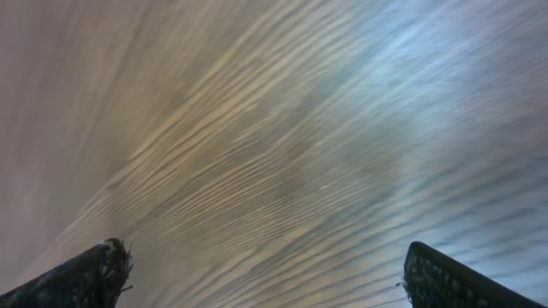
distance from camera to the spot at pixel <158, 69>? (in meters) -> 0.29 meters
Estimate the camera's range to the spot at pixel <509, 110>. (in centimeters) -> 15 centimeters
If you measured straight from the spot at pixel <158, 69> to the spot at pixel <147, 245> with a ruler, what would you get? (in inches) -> 9 inches
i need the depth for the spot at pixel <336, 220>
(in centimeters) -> 22 centimeters
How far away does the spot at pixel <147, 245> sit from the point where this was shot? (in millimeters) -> 368 millimeters
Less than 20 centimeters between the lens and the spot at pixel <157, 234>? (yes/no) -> no
